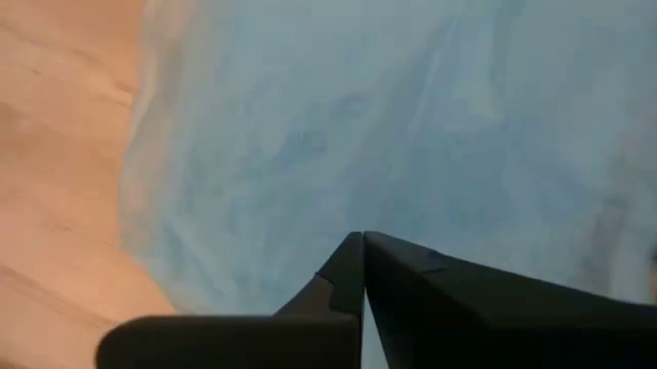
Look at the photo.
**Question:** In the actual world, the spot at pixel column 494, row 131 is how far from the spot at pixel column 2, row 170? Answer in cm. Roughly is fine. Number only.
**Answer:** 25

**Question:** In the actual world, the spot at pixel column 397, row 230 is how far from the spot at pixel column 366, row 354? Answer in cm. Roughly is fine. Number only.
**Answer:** 7

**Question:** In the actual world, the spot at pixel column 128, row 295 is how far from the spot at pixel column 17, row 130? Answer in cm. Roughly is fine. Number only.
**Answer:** 10

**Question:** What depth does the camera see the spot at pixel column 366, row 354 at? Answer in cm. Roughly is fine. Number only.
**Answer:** 17

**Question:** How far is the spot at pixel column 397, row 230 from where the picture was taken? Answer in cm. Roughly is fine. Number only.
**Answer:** 16

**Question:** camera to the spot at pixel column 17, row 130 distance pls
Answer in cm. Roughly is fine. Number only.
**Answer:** 17

